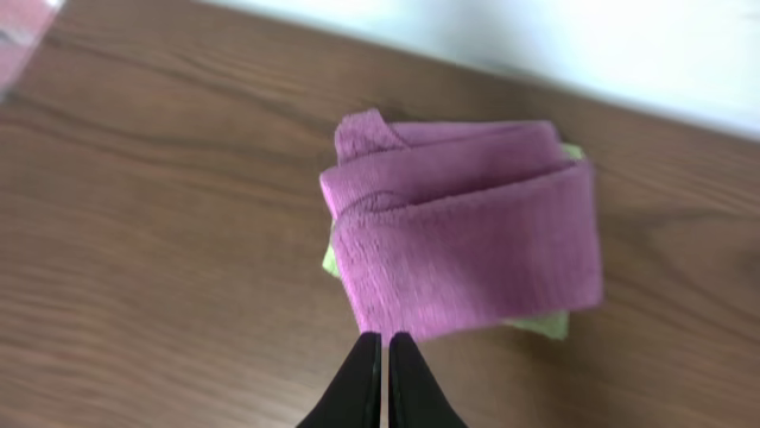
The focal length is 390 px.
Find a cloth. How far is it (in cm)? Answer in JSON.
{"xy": [460, 197], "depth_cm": 21.1}
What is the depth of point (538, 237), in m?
0.21
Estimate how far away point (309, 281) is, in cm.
28.2
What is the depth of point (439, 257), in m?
0.21
